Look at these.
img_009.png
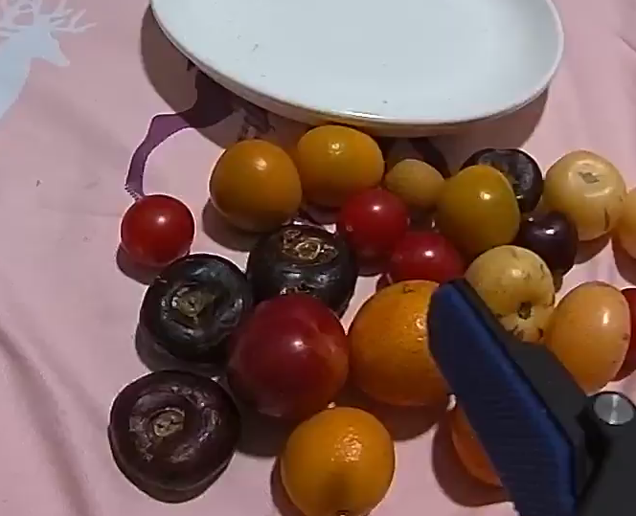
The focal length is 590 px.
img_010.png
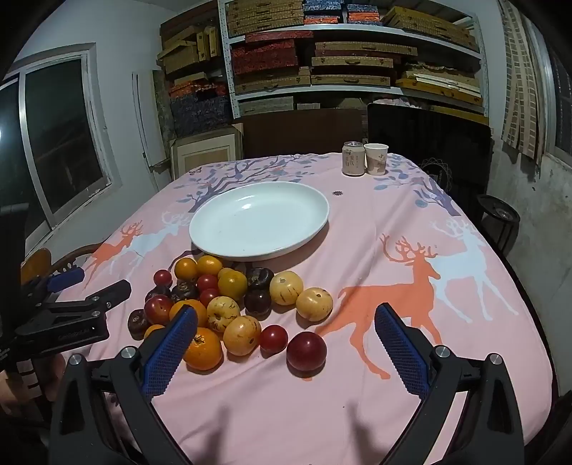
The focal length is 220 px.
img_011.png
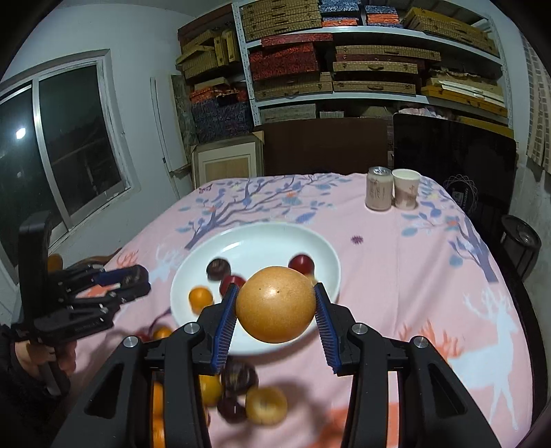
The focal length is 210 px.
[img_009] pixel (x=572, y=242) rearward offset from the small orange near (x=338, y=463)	3.0 inches.
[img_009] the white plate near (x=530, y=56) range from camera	12.8 inches.
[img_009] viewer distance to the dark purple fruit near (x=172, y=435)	7.1 inches.
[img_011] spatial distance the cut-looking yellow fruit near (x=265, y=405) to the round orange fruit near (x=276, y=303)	5.3 inches.
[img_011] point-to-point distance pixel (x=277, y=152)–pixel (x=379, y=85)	32.6 inches.
